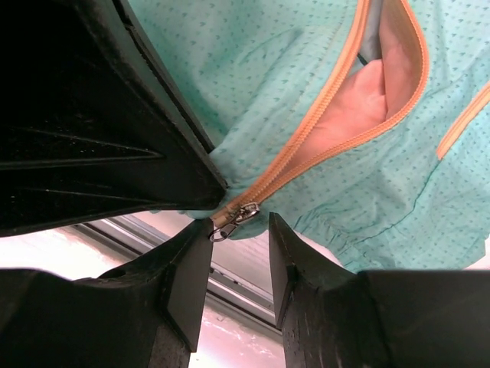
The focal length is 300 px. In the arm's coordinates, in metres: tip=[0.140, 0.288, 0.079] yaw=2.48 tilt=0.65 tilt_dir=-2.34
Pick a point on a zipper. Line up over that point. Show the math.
Zipper: pixel (265, 178)
Going straight down, the gripper lands at: (240, 220)
Offset right in the picture: about 0.011 m
Offset up in the picture: about 0.024 m
Picture right, in the arm's axes = (cos(yaw), sin(yaw)) = (cos(2.48), sin(2.48)) = (-0.789, 0.614)
Picture up, in the arm's axes = (-sin(yaw), cos(yaw)) = (-0.614, -0.789)
Move = offset right * picture right + offset up * picture up = 0.011 * (-0.789, 0.614) + 0.024 * (-0.614, -0.789) = (-0.023, -0.012) m
Target = tip + move = (0.140, 0.288) + (-0.023, -0.012) = (0.117, 0.276) m
Distance to move = sqrt((-0.023)^2 + (-0.012)^2) = 0.026 m
Already lined up (within 0.02 m)? 0.026 >= 0.02, so no
